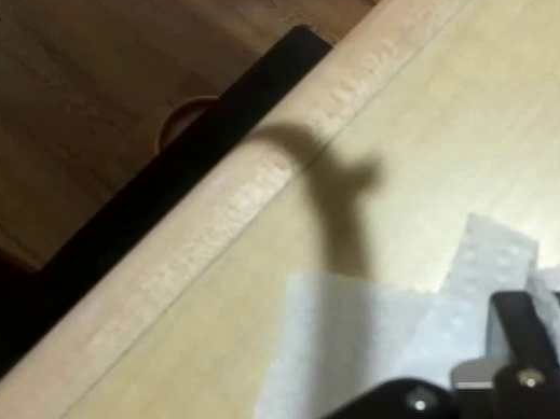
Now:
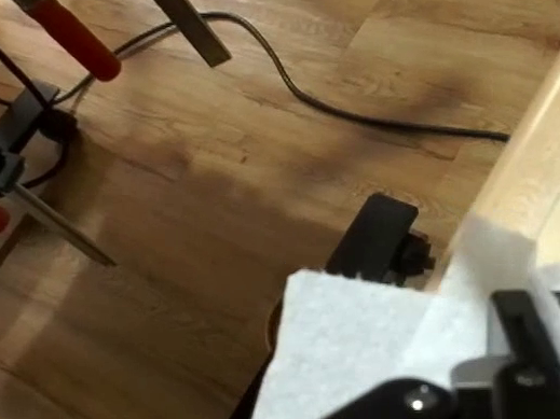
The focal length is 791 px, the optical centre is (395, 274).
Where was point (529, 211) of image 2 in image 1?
[375, 69]
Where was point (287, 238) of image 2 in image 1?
[200, 45]
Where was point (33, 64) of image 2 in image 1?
out of view
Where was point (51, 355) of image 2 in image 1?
out of view
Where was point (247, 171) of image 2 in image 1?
out of view
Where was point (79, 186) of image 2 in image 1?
out of view
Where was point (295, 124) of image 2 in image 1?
out of view
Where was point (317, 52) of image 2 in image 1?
out of view
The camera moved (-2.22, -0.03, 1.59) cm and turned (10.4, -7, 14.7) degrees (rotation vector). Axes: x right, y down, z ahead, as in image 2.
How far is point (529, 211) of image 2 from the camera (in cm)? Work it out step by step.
Match in image 1: (375, 69)
Lens distortion: small
With the camera's turn undone = (375, 69) rotated by (-10.4, 7, -14.7) degrees = (438, 215)
Disparity in x = 438 - 529 = -91 px
Pixels from centre = 438 - 395 = 43 px
Depth = (focal length * move right - pixels from centre * move ahead) / disparity = (791 * (-2.22) - 43 * 1.59) / (-91) = (-1756.02 - 68.37) / (-91) = -1824.39 / (-91) = 20.0 cm
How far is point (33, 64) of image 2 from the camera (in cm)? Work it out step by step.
Match in image 1: out of view, so can't triangulate
Depth by eye ~ 159.2 cm
